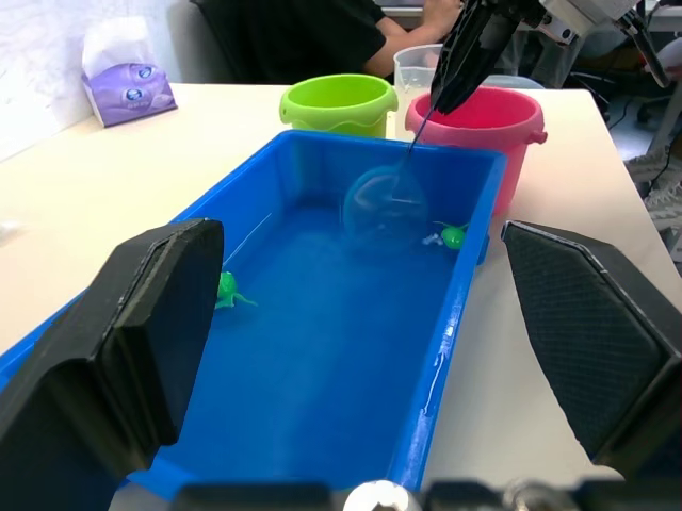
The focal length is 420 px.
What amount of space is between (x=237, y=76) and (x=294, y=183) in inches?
24.43

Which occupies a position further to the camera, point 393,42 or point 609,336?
point 393,42

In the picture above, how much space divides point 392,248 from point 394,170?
0.207 ft

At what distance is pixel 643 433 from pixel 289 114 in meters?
0.381

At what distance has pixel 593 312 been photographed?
67mm

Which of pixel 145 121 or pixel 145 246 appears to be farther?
pixel 145 121

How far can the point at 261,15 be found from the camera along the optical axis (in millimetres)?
916

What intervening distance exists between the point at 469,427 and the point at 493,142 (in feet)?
0.660

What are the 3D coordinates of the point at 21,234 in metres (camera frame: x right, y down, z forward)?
(-0.335, -0.019, 0.440)

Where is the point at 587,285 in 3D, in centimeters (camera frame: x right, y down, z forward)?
(4.1, 0.5, 6.8)

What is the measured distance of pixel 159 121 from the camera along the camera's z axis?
68.1 centimetres

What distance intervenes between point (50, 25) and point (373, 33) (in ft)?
2.097

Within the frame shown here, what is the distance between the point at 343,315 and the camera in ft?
0.964

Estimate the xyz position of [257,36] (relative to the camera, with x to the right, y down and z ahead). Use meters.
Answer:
(-0.182, -0.481, 0.932)

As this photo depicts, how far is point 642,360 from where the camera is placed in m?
0.058

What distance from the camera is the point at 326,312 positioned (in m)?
0.297

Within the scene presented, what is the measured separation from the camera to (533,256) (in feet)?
0.280

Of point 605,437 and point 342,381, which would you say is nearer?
point 605,437

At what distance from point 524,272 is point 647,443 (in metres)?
0.038

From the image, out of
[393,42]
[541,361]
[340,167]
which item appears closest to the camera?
[541,361]

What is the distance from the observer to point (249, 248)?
0.364 meters

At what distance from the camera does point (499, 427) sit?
0.224 metres

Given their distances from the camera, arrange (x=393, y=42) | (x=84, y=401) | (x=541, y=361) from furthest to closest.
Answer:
1. (x=393, y=42)
2. (x=541, y=361)
3. (x=84, y=401)
